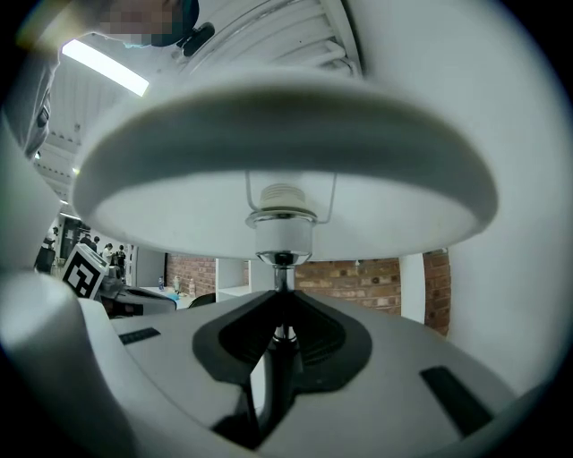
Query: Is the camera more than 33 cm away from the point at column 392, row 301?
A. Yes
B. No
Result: A
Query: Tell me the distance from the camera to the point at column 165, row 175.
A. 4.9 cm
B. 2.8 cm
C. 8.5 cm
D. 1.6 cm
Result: C
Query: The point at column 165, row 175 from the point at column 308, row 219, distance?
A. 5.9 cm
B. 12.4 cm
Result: B
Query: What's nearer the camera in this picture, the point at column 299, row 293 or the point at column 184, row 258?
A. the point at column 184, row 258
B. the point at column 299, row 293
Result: B
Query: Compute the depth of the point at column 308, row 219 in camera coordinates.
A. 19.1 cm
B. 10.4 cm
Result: B
